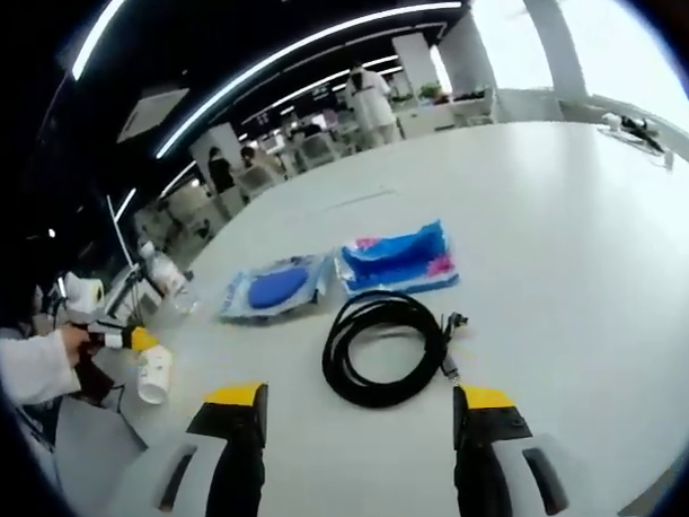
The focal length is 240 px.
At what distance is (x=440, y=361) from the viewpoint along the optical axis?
15.4cm

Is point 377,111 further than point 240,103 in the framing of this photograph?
No

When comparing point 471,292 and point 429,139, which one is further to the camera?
point 429,139

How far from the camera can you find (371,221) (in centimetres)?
41.1

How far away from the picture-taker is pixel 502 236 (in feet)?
0.826

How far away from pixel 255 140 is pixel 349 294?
380.6cm

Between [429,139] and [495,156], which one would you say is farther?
[429,139]

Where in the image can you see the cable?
(382, 348)

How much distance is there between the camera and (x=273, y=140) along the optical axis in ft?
10.612

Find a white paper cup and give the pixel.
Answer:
(152,376)

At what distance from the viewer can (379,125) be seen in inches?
92.18

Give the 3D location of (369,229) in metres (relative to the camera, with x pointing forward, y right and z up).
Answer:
(0.391, 0.041, 0.048)

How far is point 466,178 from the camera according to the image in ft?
1.374

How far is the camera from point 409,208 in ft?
1.304

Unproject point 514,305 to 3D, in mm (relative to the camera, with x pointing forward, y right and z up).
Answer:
(175, 155, -41)

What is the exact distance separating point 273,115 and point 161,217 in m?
3.126

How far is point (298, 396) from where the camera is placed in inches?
7.57

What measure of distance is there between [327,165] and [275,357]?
971 mm

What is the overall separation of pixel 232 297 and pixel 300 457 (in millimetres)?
286
